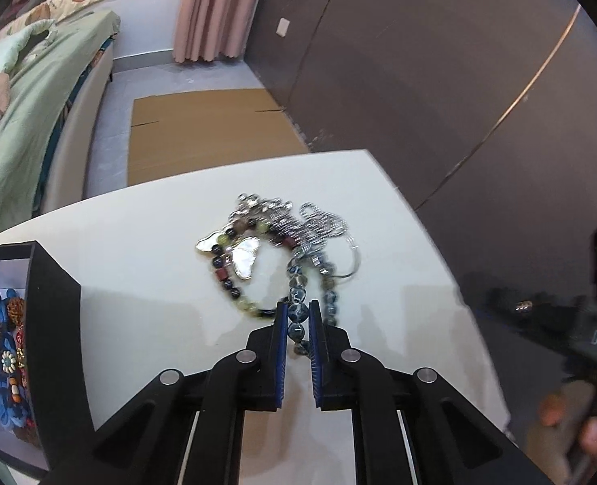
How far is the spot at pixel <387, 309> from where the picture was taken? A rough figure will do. Approximately 18 centimetres
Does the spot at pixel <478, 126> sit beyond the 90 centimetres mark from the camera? Nope
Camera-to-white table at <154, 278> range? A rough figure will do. Approximately 14 centimetres
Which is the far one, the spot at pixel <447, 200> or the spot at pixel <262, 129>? The spot at pixel <262, 129>
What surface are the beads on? A white tabletop
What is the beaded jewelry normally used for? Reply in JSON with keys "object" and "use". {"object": "beaded jewelry", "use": "worn as decoration"}
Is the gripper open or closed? The gripper is nearly closed, with only a narrow gap between its jaws.
